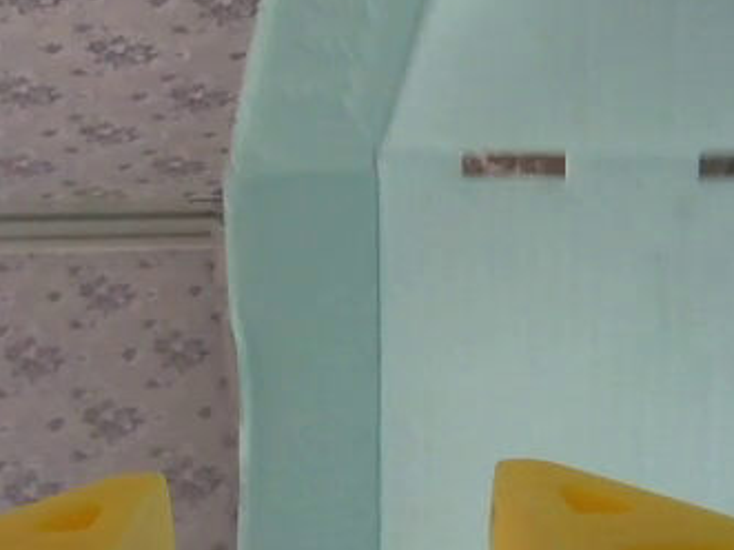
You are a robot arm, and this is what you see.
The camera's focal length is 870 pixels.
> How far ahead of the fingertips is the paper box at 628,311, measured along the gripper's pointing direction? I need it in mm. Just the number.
72
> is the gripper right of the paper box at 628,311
no
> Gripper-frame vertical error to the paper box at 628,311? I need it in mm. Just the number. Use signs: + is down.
23
